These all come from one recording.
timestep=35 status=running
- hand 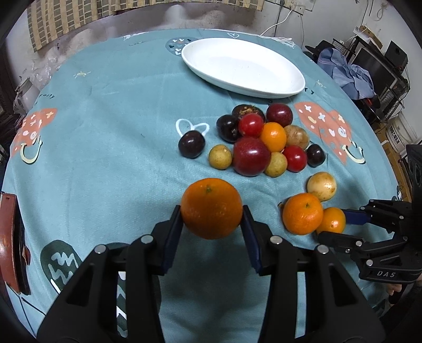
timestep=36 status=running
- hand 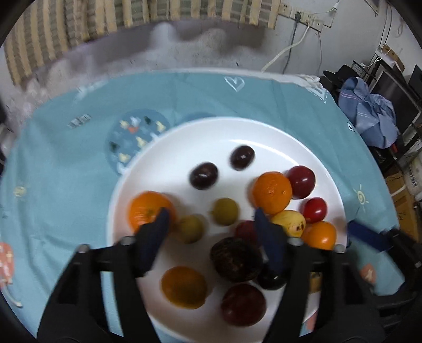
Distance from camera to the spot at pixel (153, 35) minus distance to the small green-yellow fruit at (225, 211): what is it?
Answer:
It's 0.381 m deeper.
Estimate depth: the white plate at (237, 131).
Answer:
It's 0.200 m away.
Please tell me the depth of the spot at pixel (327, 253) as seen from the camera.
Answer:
The spot at pixel (327, 253) sits about 0.060 m away.
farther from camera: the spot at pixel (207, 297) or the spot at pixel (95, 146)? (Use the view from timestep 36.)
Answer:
Probably the spot at pixel (95, 146).
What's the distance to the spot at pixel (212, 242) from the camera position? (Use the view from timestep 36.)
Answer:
0.147 m or so.
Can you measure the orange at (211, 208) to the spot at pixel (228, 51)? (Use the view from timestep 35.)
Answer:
Approximately 0.376 m.
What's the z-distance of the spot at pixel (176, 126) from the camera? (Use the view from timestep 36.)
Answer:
0.212 m, roughly.
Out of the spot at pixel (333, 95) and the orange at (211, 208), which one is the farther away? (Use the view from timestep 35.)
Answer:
The spot at pixel (333, 95), by depth.
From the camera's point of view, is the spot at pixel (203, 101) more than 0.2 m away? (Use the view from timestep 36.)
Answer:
yes
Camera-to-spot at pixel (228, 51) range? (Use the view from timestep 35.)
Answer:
I'd estimate 0.316 m.
